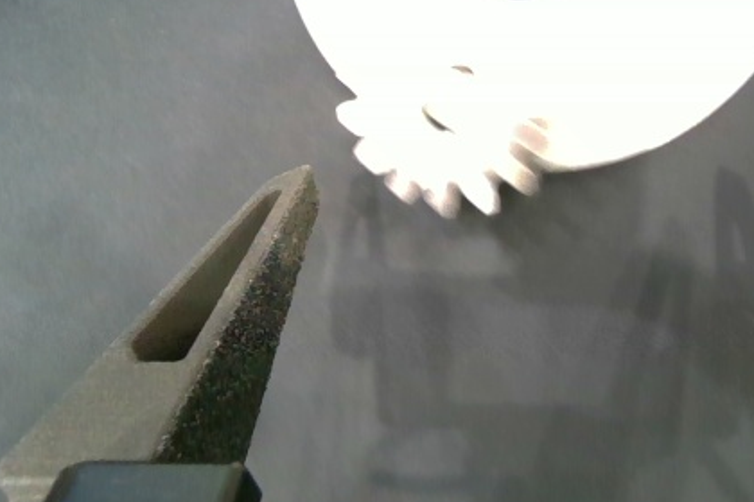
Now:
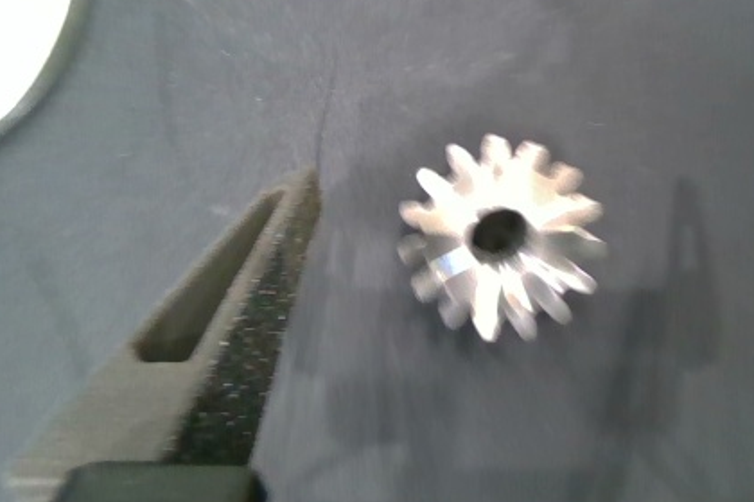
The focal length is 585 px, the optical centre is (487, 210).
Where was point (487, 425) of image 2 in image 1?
out of view
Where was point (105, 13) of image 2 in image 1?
[743, 96]
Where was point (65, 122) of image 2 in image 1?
[652, 183]
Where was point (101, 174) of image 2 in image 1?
[661, 246]
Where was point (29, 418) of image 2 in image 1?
[483, 432]
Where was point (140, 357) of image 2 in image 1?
on the gripper
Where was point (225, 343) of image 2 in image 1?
on the gripper
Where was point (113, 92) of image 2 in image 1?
[713, 174]
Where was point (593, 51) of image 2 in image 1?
out of view
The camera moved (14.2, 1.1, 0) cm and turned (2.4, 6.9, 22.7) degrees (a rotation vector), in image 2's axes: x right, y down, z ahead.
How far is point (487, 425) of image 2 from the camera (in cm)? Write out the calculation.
Match in image 1: out of view, so can't triangulate
Estimated depth ≈ 17.8 cm
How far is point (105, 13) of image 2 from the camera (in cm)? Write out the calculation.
Match in image 1: (743, 96)
Lens distortion: small
Corrected for the turn = (743, 96) rotated by (-2.4, -6.9, -22.7) degrees = (608, 52)
Parallax in x = 608 - 105 = 503 px
Pixels from centre = 608 - 487 = 121 px
Depth = (focal length × move right - pixels from centre × move ahead) / parallax = (585 × 14.2 - 121 × 0) / 503 = (8307 - 0) / 503 = 8307 / 503 = 16.5 cm
